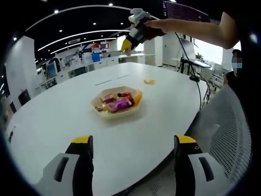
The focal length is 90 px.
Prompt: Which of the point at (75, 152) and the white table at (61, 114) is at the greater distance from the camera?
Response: white table at (61, 114)

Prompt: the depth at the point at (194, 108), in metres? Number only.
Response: 0.29

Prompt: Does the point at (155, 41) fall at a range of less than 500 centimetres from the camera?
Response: yes

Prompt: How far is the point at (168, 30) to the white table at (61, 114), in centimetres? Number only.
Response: 57

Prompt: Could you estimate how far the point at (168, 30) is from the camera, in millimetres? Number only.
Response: 220

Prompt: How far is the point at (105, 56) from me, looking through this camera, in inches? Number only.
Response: 146

